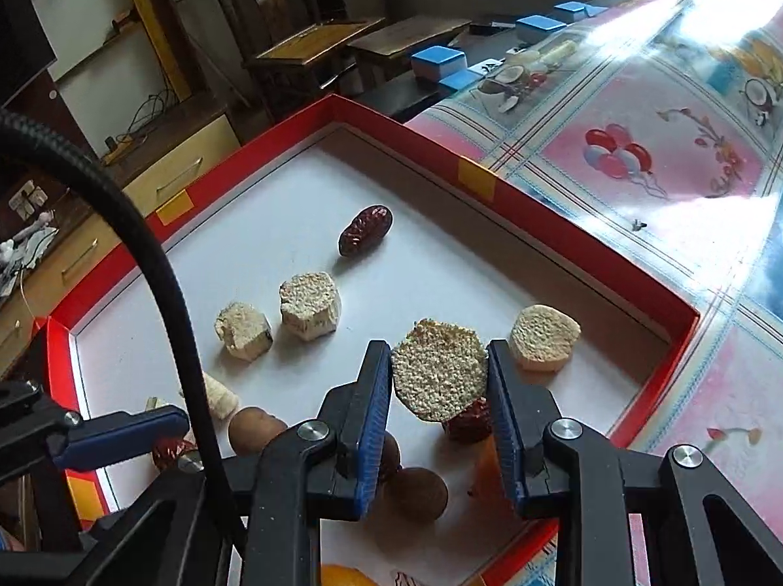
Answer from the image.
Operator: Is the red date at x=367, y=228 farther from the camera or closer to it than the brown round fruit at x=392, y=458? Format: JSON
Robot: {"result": "farther"}
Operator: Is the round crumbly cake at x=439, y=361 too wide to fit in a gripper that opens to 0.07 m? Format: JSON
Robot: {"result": false}
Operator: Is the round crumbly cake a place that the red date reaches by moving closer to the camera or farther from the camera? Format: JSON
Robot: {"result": "closer"}
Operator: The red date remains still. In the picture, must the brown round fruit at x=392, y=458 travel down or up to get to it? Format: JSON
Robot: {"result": "up"}
